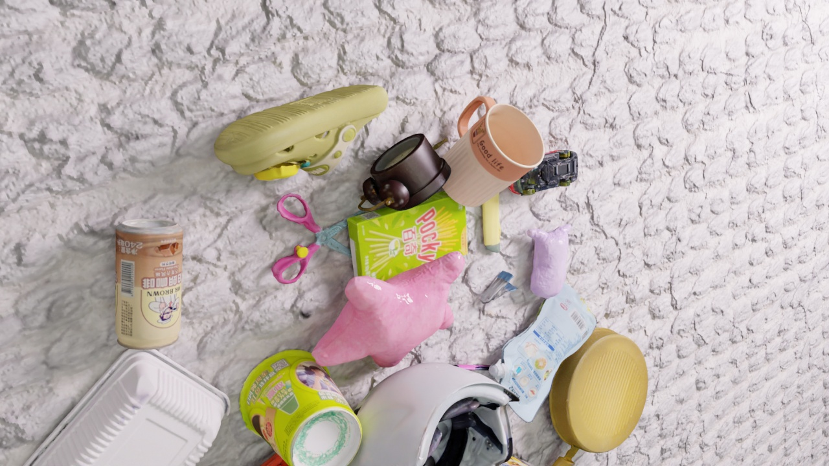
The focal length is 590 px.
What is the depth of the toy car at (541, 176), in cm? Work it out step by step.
Edges: (509, 186), (578, 170)
Physical size ~ 9.6 cm
Apparent size = sqrt((578 - 509)**2 + (186 - 170)**2) = 71 px
Depth = focal length * physical size / apparent size = 590 * 9.6 / 71 = 79.8 cm
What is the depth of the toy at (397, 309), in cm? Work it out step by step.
Edges: (311, 354), (454, 318)
Physical size ~ 17.2 cm
Apparent size = sqrt((454 - 311)**2 + (354 - 318)**2) = 147 px
Depth = focal length * physical size / apparent size = 590 * 17.2 / 147 = 69.0 cm
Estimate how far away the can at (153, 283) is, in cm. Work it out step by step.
Edges: (149, 219), (149, 349)
Physical size ~ 12.4 cm
Apparent size = 349 - 219 = 130 px
Depth = focal length * physical size / apparent size = 590 * 12.4 / 130 = 56.3 cm
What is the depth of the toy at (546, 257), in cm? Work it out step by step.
Edges: (542, 229), (545, 298)
Physical size ~ 9.9 cm
Apparent size = sqrt((545 - 542)**2 + (298 - 229)**2) = 69 px
Depth = focal length * physical size / apparent size = 590 * 9.9 / 69 = 84.7 cm
